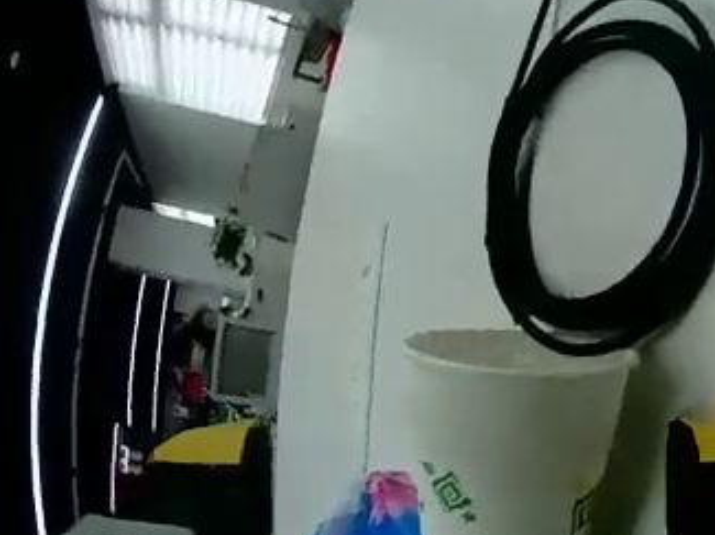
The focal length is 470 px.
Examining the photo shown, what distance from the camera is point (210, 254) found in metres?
5.875

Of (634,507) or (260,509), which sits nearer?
(260,509)

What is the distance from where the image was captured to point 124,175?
5.661 metres

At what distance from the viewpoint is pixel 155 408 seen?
5476 mm

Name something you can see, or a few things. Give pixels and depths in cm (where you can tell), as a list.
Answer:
- white paper cup (511,500): 10.7 cm
- coiled black cable (619,170)

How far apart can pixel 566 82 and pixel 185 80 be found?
4645 millimetres

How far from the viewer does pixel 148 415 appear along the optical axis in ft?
17.770

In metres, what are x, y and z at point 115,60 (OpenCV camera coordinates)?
(-2.545, -1.880, 3.882)

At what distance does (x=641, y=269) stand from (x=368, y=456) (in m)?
0.297

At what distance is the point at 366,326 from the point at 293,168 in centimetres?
196.0

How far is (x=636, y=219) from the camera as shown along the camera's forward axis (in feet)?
0.449

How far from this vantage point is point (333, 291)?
0.569 metres

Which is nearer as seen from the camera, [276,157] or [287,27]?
[276,157]

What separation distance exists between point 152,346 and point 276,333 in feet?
13.044

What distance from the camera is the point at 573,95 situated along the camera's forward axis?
18.0 centimetres

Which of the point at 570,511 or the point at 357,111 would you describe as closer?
the point at 570,511

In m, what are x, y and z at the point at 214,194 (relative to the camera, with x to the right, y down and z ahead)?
(-2.180, -1.010, 6.739)

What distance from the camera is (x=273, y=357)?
2.525 meters
